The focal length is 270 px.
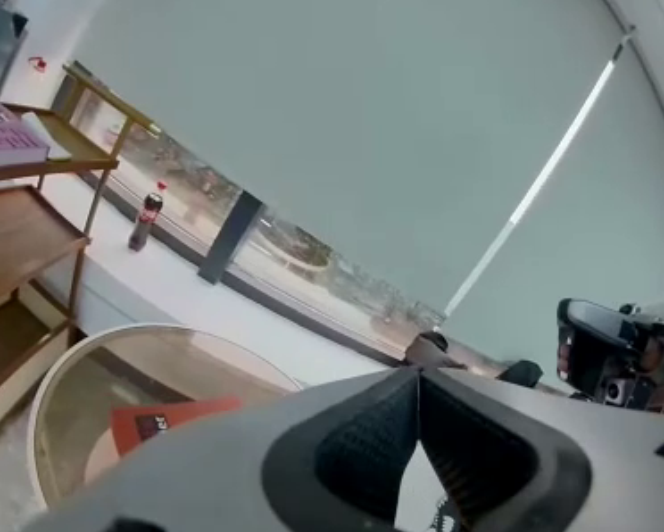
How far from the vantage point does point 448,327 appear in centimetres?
101.9

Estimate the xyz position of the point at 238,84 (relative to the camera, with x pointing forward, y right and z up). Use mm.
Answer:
(733, -312, 531)

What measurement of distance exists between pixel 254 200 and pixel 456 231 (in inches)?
27.73

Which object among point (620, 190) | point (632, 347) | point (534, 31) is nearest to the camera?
point (632, 347)

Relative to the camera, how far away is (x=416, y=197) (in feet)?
2.790

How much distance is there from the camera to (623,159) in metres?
0.772

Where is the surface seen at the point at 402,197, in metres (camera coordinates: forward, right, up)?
(0.851, 0.227, 0.229)

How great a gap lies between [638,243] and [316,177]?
72.29 inches

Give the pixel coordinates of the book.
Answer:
(172, 420)

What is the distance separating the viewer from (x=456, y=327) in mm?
1022

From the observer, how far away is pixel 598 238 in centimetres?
91.2

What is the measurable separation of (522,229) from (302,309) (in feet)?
3.143

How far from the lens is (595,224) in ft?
2.911

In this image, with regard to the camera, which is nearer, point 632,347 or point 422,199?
point 632,347

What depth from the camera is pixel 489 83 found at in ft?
2.329

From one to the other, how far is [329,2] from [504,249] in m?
1.091

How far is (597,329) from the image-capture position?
0.180m

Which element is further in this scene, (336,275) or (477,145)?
(336,275)
